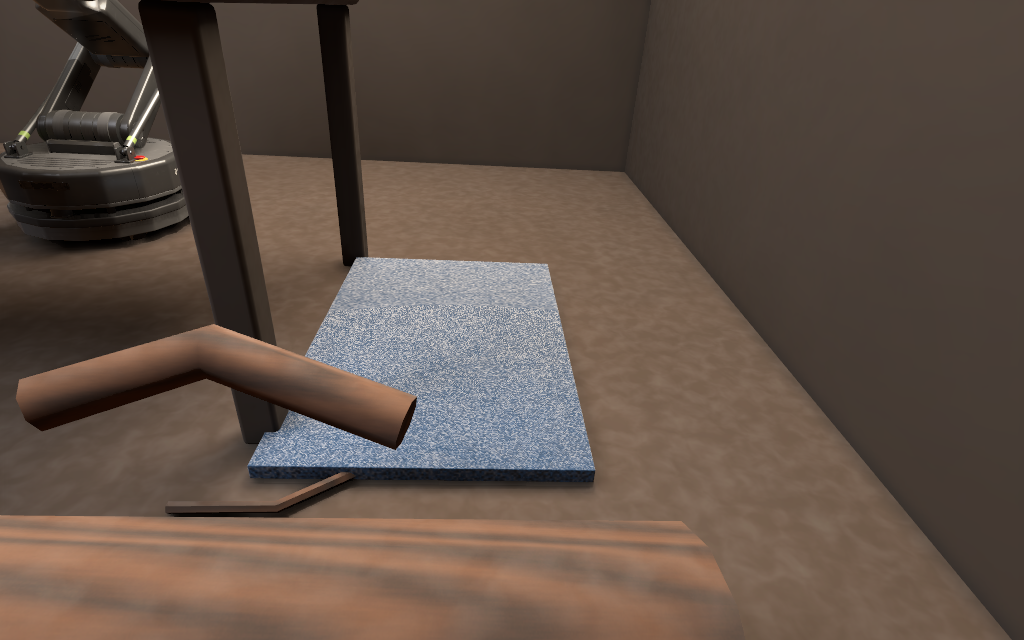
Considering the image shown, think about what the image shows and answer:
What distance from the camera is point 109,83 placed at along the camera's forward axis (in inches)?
104.87

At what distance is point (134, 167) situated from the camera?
1701 millimetres

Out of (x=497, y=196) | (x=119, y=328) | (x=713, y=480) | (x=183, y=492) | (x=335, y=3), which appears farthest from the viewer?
(x=497, y=196)

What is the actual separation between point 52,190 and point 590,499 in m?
1.771

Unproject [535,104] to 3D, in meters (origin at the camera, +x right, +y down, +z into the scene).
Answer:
(0.119, -1.093, 2.786)

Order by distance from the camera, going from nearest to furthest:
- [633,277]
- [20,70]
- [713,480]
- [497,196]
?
1. [713,480]
2. [633,277]
3. [497,196]
4. [20,70]

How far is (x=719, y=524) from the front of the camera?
36.40 inches

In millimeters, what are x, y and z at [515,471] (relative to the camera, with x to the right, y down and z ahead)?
(6, 266, 963)

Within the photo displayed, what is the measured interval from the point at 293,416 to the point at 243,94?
229.5 cm

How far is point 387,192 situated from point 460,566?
2.165 m

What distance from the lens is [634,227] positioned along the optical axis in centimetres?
220.2

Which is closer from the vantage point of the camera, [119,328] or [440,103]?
[119,328]

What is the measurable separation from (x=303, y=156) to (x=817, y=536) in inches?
110.27

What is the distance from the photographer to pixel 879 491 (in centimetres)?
101.2

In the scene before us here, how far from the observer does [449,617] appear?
425 mm

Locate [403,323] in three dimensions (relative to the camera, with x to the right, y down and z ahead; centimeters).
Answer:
(-27.2, 0.9, 137.5)

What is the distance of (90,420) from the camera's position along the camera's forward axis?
3.475ft

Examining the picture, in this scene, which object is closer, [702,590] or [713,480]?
[702,590]

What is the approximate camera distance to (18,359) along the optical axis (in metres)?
1.215

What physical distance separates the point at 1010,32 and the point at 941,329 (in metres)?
0.449

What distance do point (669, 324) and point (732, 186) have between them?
0.512 meters

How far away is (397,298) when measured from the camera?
1.489 metres

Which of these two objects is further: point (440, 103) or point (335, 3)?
point (440, 103)
